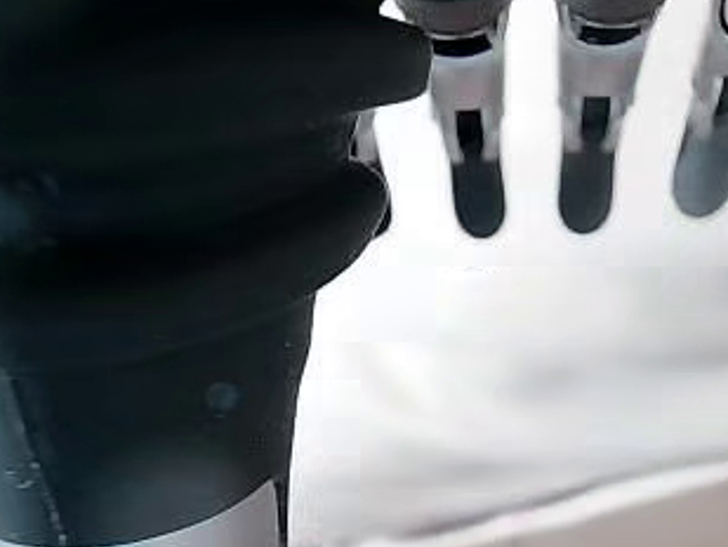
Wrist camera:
distance the point at column 114, row 145 and the point at column 74, row 411
Give it in centimetres. Digits only.
Answer: 2.1
The point at column 276, row 104 from the point at column 486, row 423, distance, in centimetres? Digits only.
Answer: 37.7
I want to know how far the point at column 74, row 411 is from the camera. Give it in centimetres. Digits only.
Answer: 5.9
distance from camera to the point at column 705, row 189, in centimetres? Digits only.
Answer: 15.9
In terms of depth, which comes first from the camera: the point at column 486, row 423 or the point at column 260, row 411?
Answer: point at column 260, row 411
The point at column 705, row 189 and the point at column 547, row 538: distance, in centimetres? Digits only.
Answer: 44.4
